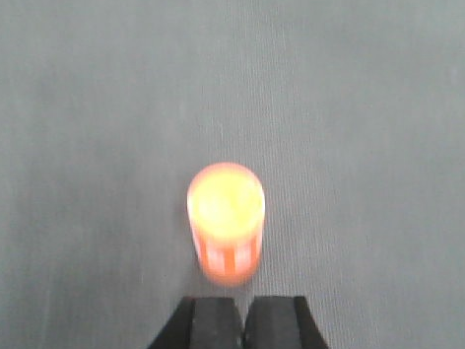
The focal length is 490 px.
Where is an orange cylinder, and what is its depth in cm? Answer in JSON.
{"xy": [225, 222], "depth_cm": 27.5}
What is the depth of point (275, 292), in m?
0.335
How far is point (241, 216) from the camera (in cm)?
27.6
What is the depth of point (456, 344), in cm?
31.9
